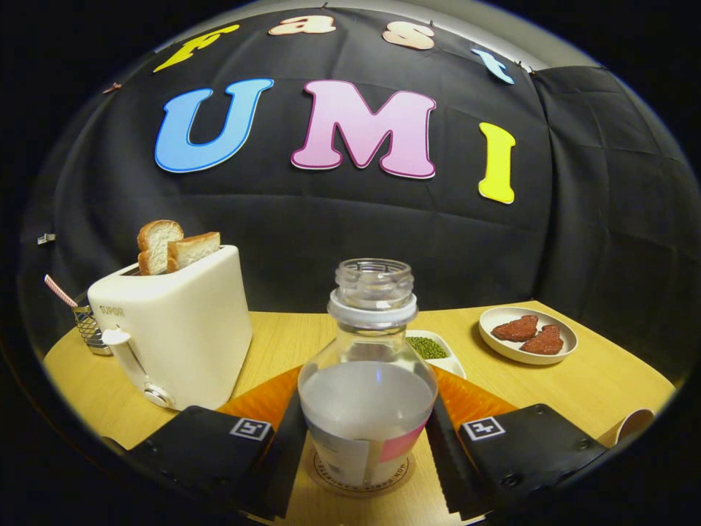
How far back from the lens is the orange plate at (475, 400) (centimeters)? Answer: 8.1cm
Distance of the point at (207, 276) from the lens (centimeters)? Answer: 23.1cm
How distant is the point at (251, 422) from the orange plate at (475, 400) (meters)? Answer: 0.098m
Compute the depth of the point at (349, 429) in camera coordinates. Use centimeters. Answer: 7.5cm
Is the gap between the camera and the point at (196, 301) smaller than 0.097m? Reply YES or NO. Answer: NO
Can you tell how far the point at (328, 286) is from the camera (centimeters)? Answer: 58.6cm
